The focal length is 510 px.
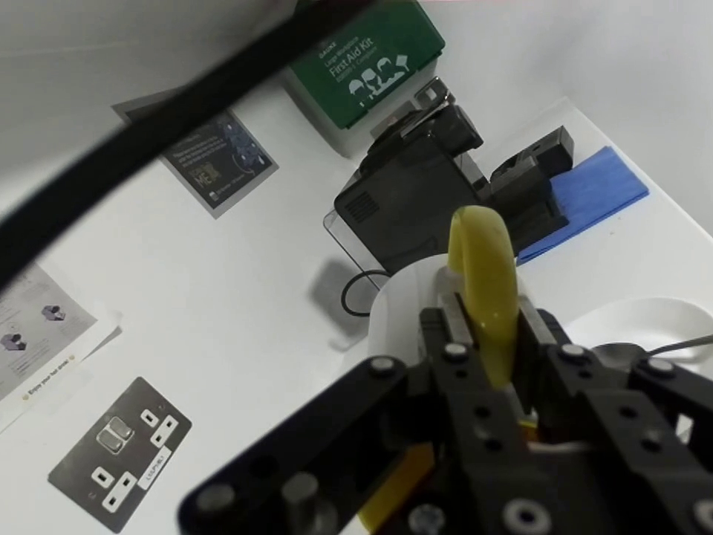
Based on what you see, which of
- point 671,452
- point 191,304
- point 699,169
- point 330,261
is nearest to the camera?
point 671,452

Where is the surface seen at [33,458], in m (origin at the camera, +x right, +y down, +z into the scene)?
(-0.287, 0.170, 0.470)

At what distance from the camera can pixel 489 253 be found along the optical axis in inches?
6.12

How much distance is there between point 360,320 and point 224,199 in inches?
13.72

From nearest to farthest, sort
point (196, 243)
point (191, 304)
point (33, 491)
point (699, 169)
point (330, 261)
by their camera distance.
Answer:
point (33, 491) < point (191, 304) < point (196, 243) < point (330, 261) < point (699, 169)

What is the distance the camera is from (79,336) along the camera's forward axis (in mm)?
562

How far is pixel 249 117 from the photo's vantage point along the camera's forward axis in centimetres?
113.2

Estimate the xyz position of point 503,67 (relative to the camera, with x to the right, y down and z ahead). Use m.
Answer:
(0.374, -0.507, 1.267)

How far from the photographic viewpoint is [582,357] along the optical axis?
12.1 cm

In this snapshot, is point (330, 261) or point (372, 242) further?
point (330, 261)

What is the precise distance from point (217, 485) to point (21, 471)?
477mm

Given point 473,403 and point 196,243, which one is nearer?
point 473,403

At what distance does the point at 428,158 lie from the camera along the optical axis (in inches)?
28.21

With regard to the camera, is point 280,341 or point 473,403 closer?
point 473,403

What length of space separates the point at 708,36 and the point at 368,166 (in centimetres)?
96.7

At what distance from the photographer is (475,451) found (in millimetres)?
84

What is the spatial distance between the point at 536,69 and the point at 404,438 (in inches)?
52.52

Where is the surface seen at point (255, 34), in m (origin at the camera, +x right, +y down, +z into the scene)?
(-0.261, -0.605, 1.335)

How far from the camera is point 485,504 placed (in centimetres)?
7.2

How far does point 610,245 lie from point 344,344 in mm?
501

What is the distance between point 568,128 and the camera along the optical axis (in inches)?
42.00

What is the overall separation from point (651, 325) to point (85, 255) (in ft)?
2.031

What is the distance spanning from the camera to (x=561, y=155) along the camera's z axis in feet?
2.869
